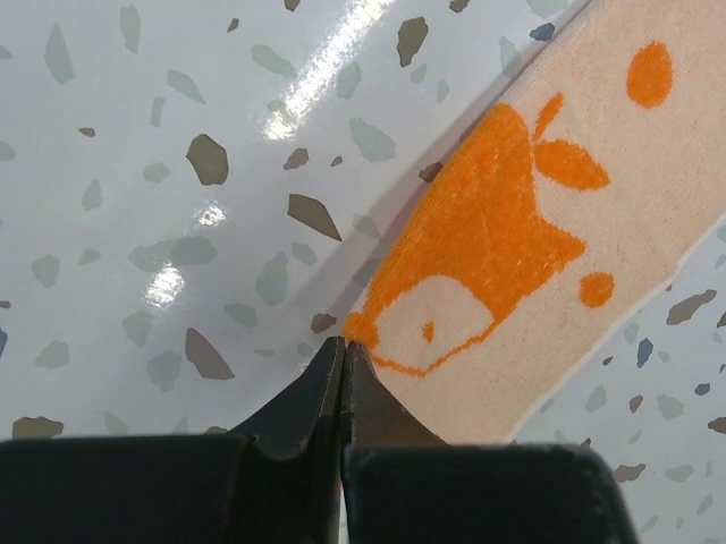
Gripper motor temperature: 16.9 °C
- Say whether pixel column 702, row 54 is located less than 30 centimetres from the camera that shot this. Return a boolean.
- True
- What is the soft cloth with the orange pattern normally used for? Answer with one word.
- Drying
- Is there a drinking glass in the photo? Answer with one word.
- No
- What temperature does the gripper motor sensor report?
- The gripper motor sensor reports 16.9 °C.
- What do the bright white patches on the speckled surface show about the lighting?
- Glare from overhead lights
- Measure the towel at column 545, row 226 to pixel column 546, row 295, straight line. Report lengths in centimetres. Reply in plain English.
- Going straight from the towel at column 545, row 226 to pixel column 546, row 295 covers 3 centimetres.
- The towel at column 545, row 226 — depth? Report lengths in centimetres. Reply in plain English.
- Relative to the camera, the towel at column 545, row 226 sits at a depth of 20 centimetres.
